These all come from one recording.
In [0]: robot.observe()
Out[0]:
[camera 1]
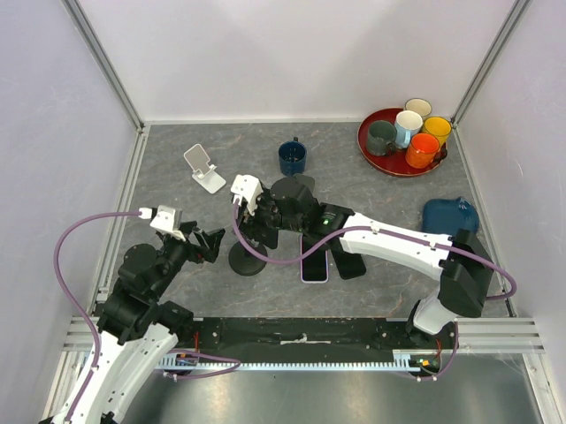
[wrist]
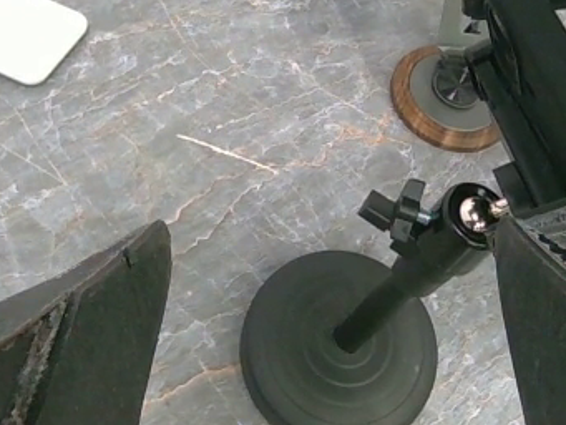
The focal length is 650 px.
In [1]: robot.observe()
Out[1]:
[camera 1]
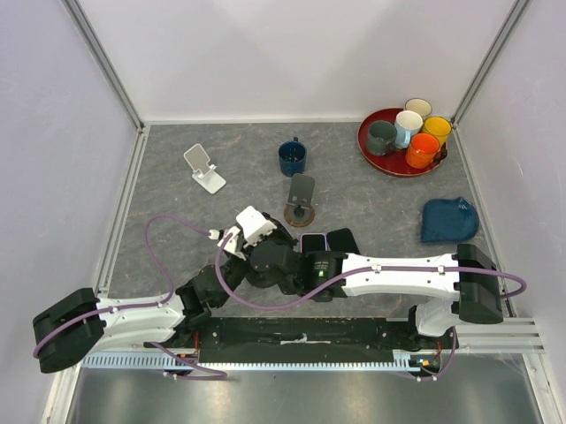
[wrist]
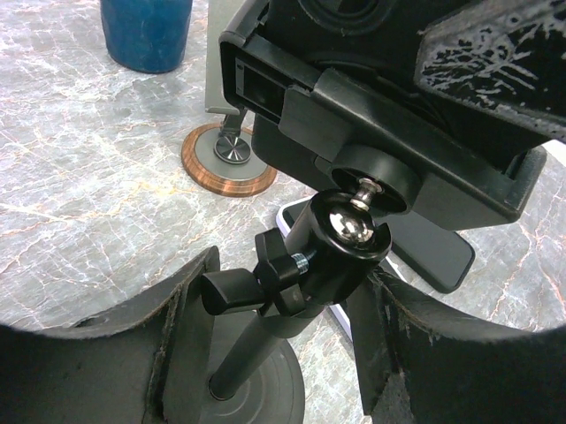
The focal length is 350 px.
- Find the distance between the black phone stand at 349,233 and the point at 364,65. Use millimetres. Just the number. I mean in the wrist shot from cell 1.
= 43
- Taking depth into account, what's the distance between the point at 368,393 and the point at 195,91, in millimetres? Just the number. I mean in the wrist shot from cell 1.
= 361
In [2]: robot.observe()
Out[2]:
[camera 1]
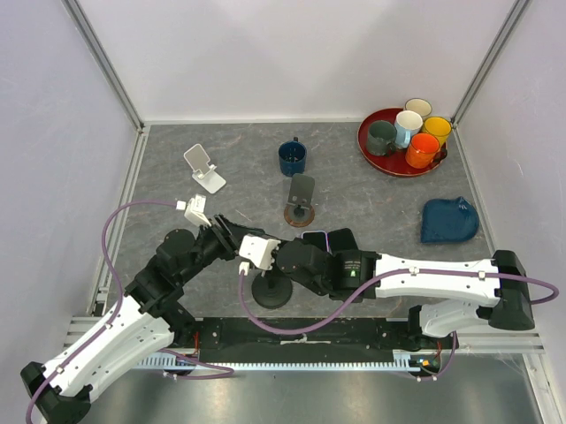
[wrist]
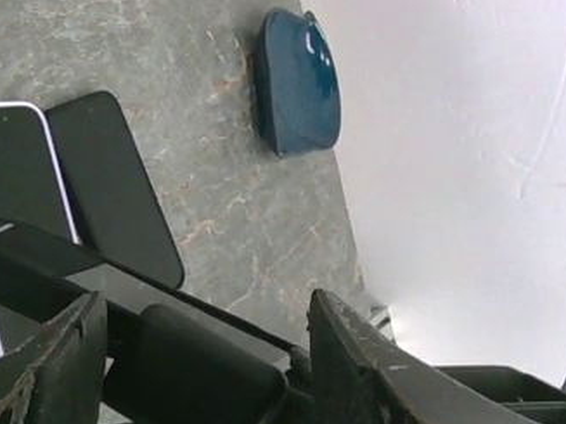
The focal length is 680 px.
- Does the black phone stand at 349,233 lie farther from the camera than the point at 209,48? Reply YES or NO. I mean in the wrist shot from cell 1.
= NO.
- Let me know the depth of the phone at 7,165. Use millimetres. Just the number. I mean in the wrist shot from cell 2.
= 366
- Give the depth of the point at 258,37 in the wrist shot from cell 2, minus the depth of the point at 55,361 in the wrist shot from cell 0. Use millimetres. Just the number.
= 568
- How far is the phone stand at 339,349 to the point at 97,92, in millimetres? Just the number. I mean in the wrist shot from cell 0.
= 229
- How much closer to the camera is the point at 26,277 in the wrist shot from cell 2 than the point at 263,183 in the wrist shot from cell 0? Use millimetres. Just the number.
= 272
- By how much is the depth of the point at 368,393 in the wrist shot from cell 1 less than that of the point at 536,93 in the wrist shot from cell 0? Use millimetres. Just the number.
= 53
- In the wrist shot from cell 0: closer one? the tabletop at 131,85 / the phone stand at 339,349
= phone stand
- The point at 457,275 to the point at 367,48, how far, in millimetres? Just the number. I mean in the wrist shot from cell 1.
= 305
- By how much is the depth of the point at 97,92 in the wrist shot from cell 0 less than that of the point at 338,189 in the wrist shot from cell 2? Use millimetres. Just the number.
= 376
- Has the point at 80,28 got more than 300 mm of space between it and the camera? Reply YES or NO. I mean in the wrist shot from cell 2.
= YES.
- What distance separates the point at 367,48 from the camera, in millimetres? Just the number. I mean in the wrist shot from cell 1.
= 82
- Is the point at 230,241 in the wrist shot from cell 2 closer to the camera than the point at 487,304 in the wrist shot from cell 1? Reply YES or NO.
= NO.
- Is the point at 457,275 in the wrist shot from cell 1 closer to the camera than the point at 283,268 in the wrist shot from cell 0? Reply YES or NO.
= YES.
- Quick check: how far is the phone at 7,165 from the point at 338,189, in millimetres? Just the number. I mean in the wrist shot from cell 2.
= 494
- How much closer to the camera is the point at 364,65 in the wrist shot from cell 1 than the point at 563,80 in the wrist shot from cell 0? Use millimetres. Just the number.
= 72
